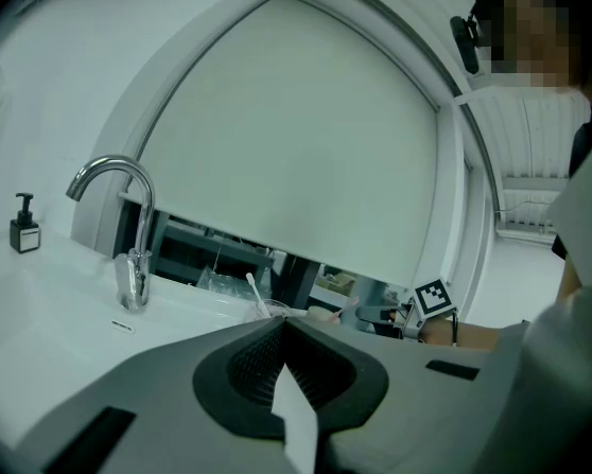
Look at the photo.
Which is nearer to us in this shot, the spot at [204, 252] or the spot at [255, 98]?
The spot at [255, 98] is closer to the camera.
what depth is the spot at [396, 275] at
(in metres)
Its depth is about 0.888 meters.
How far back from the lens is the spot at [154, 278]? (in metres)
The spot at [154, 278] sits about 0.274 meters away.
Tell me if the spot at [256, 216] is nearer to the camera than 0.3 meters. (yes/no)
No.
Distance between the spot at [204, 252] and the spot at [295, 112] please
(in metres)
Estimated: 0.993 meters.
